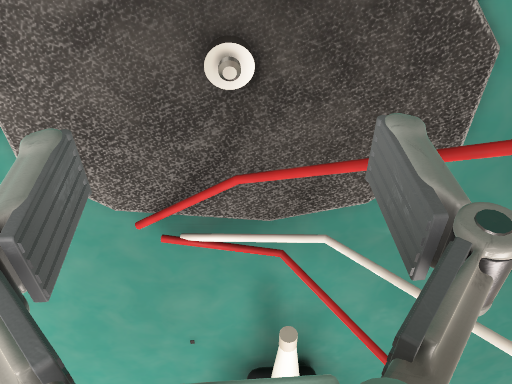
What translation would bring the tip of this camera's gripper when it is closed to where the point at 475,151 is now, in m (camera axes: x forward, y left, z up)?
(0.093, -0.123, 0.011)

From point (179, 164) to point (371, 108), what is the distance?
0.169 meters

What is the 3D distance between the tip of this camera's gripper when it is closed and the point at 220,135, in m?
0.232

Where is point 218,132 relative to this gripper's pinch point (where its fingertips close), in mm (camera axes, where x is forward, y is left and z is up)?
(226, 22, 39)

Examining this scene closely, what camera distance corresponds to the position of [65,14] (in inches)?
11.51

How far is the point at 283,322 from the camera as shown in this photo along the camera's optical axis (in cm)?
58.9

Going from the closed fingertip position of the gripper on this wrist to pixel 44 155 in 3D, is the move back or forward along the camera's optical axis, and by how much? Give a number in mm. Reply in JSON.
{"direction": "back", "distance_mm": 19}

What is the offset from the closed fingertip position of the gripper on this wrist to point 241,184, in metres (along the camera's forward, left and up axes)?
(0.266, 0.005, -0.003)

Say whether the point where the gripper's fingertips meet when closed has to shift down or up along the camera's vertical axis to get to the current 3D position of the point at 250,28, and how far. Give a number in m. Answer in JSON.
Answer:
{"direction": "up", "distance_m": 0.104}

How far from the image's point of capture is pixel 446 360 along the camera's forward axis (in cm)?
8.0

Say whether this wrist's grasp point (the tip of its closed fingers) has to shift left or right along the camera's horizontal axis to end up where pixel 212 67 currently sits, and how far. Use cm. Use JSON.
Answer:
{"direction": "left", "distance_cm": 2.2}

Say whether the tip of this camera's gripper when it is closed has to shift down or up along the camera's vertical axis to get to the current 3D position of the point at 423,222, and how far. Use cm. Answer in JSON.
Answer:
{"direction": "down", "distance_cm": 1.8}

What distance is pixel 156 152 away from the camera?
37.2cm

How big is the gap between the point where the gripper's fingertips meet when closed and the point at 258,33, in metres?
0.201

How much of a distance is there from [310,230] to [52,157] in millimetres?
373

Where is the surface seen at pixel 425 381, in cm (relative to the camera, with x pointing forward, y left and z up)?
(7.7, -3.0, -3.3)

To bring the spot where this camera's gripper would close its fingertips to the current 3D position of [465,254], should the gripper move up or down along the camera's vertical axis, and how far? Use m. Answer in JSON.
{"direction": "down", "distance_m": 0.023}

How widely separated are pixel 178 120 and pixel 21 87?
0.117 meters

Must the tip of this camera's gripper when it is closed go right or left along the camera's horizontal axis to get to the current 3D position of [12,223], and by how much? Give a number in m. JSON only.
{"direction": "left", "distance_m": 0.046}

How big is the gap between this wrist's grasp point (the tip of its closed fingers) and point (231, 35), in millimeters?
200
